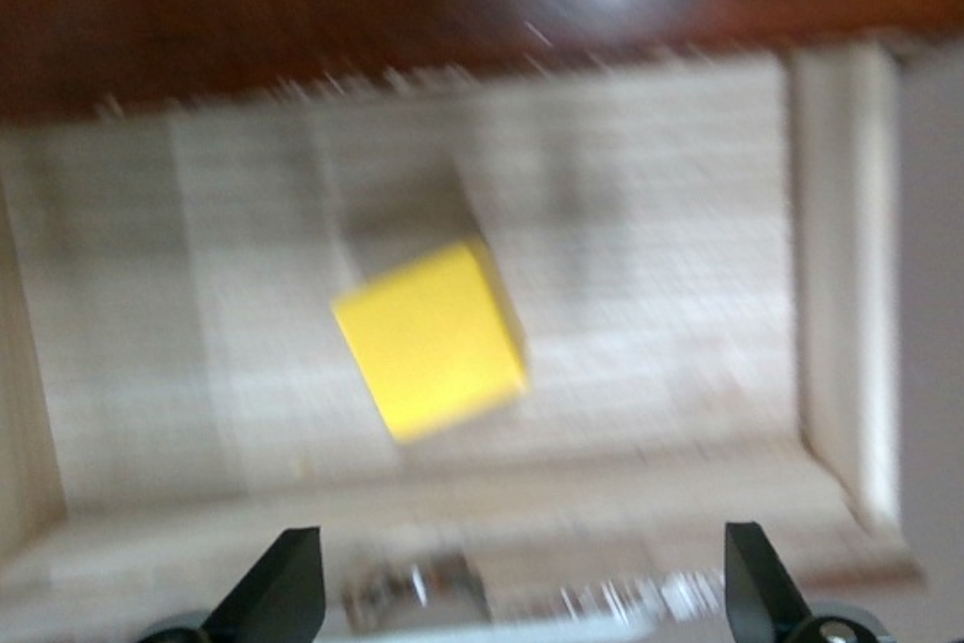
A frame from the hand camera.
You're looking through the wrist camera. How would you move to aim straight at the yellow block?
left 3.3 cm, up 3.8 cm

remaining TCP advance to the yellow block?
around 6.2 cm

